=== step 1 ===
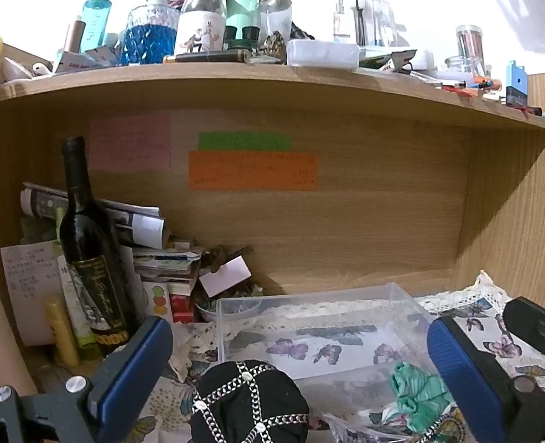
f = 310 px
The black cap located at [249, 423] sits 19.2 centimeters from the camera.
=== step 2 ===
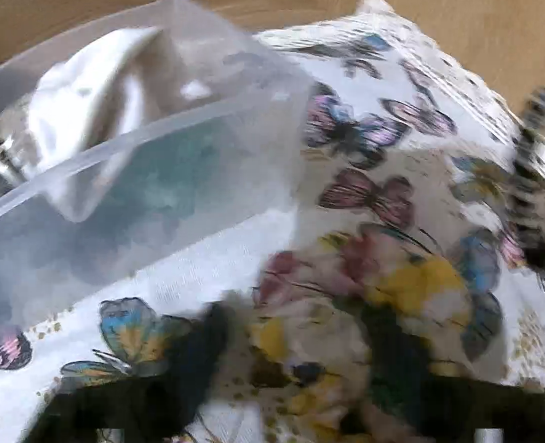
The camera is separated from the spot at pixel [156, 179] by 9.6 centimeters.
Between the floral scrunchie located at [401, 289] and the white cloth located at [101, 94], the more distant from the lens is the floral scrunchie.
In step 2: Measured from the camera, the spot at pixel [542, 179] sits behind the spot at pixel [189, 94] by 3.5 centimeters.
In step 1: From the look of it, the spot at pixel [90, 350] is 34.8 centimeters from the camera.
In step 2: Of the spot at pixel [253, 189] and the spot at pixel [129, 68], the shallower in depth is the spot at pixel [129, 68].
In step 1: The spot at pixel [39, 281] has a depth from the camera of 31.6 centimeters.
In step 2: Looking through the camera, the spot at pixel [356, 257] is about 14.2 centimeters away.
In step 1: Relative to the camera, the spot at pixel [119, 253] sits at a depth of 34.0 centimeters.
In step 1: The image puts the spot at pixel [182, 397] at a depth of 29.6 centimeters.
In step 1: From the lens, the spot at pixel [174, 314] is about 40.4 centimeters away.
